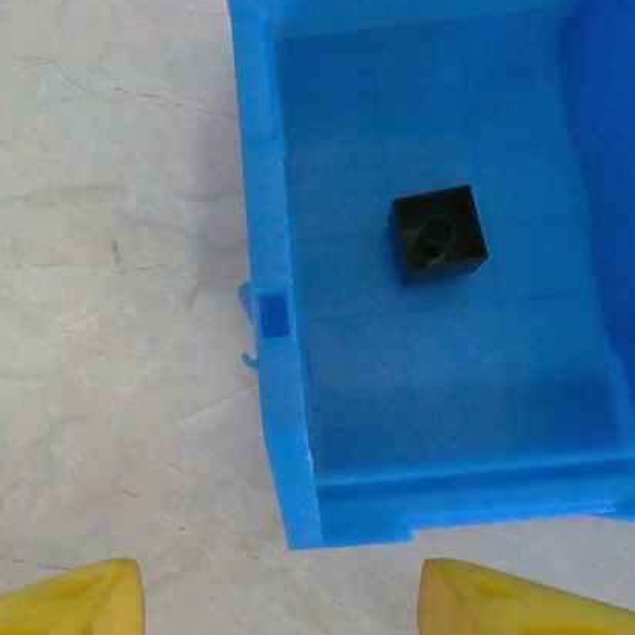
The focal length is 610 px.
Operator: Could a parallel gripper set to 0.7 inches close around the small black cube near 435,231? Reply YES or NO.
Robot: NO
